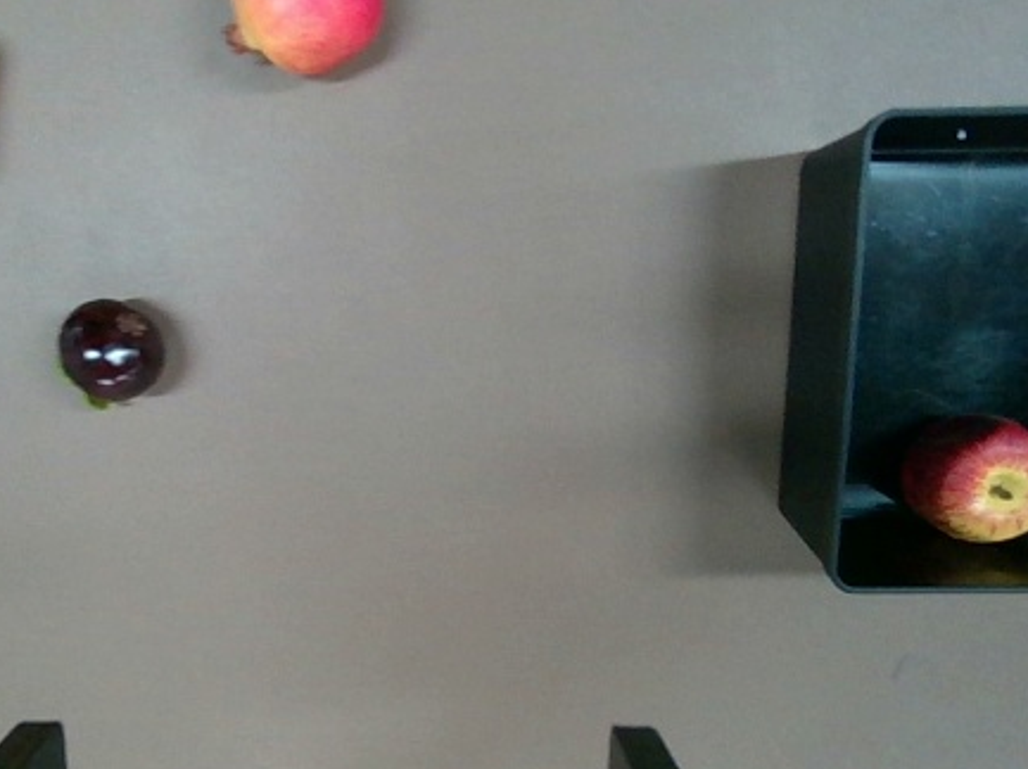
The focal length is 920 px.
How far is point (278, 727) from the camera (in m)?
0.619
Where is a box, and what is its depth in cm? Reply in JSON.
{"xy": [960, 286], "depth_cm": 54.0}
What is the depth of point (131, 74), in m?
0.538
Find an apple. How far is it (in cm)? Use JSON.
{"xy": [981, 475], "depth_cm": 49.7}
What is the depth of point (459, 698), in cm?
60.9
